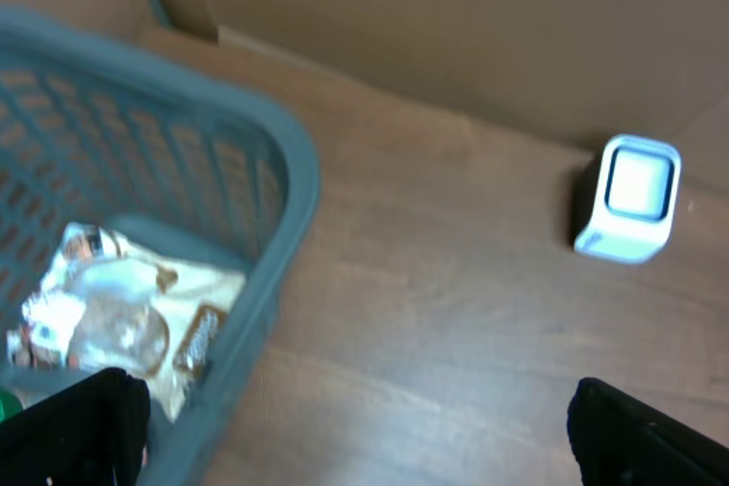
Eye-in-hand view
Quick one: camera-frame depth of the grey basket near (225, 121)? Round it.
29 cm
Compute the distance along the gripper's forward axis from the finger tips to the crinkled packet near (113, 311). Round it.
30 cm
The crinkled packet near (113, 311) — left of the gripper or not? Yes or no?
yes
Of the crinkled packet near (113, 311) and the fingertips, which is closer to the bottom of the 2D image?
the fingertips
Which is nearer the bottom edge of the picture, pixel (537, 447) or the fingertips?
pixel (537, 447)
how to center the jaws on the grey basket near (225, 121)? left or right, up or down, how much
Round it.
left: 8 cm / up: 1 cm
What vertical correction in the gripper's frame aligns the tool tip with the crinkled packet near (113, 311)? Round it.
down: 19 cm
